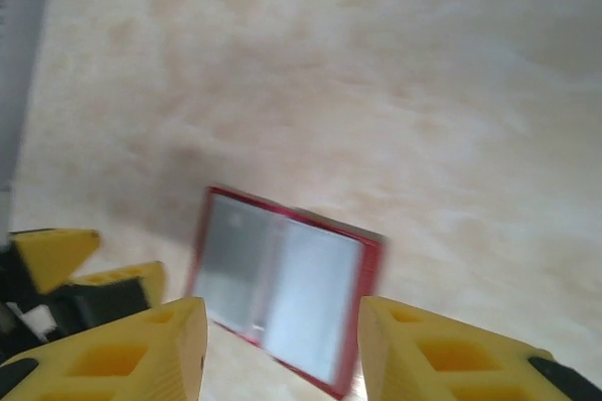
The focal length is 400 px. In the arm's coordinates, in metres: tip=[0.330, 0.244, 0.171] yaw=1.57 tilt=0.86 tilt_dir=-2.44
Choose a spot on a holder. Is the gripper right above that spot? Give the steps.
Holder: pixel (280, 288)
Going straight down, the gripper lands at: (454, 266)
Offset right in the image ≈ -0.117 m
Offset up in the image ≈ -0.019 m
Image right, in the arm's axes = (cos(yaw), sin(yaw)) = (cos(1.57), sin(1.57)) = (0.001, 1.000)
Image up, in the arm's axes = (-sin(yaw), cos(yaw)) = (-1.000, 0.001)
Move = offset right * image right + offset up * image up = -0.117 * (0.001, 1.000) + (-0.019) * (-1.000, 0.001) = (0.019, -0.117) m
New position = tip + move = (0.330, 0.244) + (0.019, -0.117) = (0.349, 0.127) m
Length of the move = sqrt(0.019^2 + (-0.117)^2) = 0.119 m
Lined up (within 0.02 m)? 0.119 >= 0.02, so no
